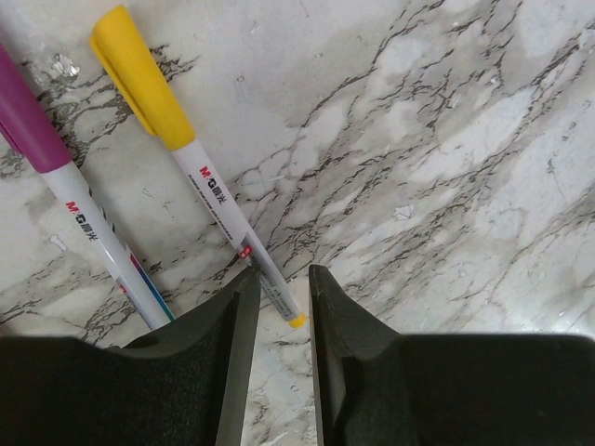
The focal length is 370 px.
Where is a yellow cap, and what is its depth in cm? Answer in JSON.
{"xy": [116, 42], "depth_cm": 10.3}
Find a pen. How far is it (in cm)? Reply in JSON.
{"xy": [25, 127], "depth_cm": 10.2}
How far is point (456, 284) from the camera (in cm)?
21.9
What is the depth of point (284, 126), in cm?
14.1
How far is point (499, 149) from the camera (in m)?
0.186
